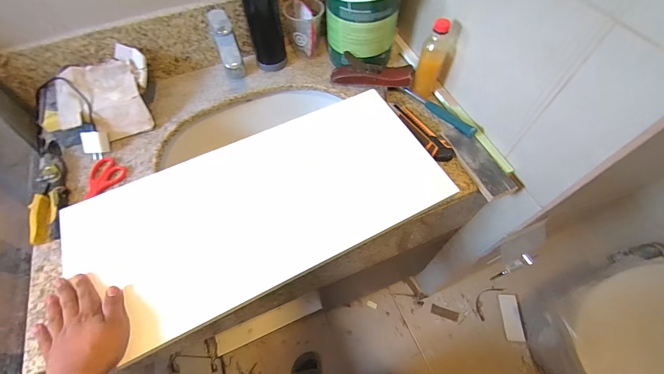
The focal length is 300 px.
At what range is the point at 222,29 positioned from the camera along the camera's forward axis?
614mm

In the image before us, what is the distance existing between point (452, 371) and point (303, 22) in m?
1.351

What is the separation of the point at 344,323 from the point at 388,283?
0.263m

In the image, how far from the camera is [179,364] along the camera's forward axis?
32.03 inches

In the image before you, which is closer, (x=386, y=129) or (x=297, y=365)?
(x=386, y=129)

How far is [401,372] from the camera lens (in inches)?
47.70

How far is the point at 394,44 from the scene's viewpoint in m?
0.809

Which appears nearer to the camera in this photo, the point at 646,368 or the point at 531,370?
the point at 646,368

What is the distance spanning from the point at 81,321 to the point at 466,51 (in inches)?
31.77

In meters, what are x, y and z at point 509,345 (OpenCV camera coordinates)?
(0.720, 0.644, 1.220)

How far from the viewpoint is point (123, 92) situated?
2.093 ft

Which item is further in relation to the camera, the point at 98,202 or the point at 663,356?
the point at 663,356

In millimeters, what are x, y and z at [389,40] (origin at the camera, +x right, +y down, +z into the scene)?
(142, -359, 736)

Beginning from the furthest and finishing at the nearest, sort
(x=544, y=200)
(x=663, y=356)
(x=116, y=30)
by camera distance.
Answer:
(x=663, y=356) → (x=116, y=30) → (x=544, y=200)

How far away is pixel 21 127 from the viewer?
2.147ft

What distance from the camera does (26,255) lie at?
545 millimetres

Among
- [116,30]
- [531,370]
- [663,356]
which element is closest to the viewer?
[116,30]

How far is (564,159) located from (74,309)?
79.4cm

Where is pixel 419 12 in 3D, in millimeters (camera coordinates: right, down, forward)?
(206, -413, 708)

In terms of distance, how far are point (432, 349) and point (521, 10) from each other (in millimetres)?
1226

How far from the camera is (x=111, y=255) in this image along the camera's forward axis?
54.1cm

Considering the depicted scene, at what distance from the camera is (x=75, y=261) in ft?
1.679

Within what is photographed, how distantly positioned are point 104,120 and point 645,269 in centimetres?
152.2
